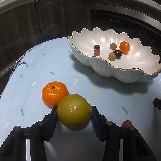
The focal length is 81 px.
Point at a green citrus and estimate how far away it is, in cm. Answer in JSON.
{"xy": [74, 111], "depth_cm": 9.0}
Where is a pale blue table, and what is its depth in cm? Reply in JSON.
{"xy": [108, 100], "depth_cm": 13.9}
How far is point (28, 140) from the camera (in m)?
0.100
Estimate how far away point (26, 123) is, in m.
0.117
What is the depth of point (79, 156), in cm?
8.5
